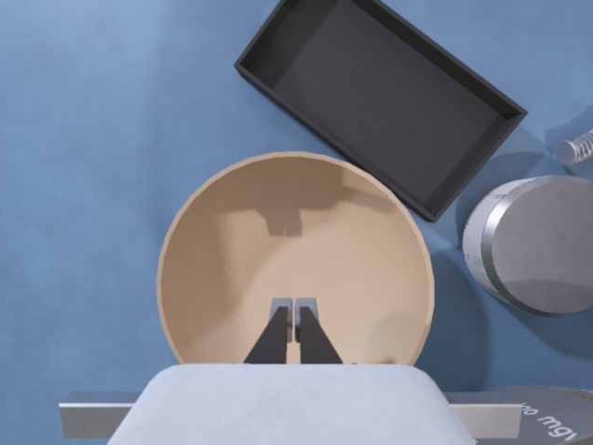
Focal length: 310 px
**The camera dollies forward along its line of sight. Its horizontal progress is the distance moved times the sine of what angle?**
6°

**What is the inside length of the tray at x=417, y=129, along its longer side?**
164 millimetres

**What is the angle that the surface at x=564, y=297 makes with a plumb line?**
90°

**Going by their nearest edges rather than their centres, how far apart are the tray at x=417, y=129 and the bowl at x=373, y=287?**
14 millimetres

